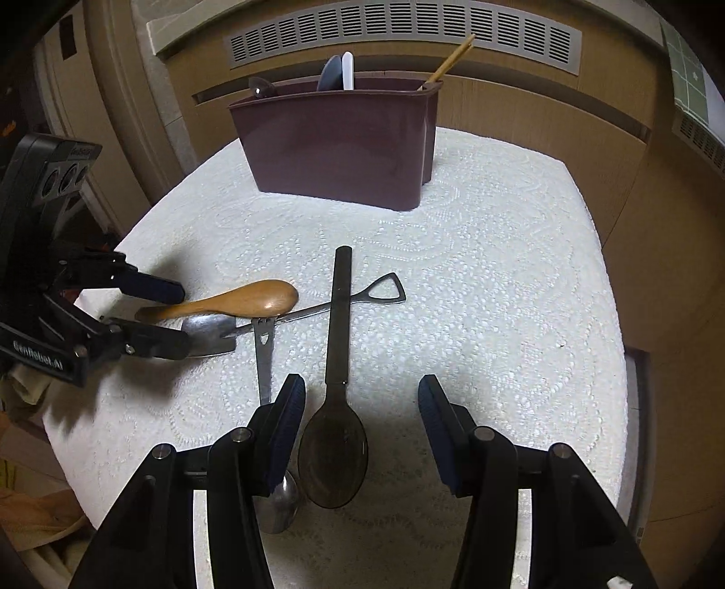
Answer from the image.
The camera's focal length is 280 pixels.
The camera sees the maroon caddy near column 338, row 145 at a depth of 19 centimeters.
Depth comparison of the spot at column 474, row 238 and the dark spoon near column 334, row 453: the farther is the spot at column 474, row 238.
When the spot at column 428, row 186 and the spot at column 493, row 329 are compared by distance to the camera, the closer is the spot at column 493, row 329.
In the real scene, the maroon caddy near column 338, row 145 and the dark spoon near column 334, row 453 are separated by 21 centimeters, point to point.
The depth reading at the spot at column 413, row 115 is 16 centimeters.
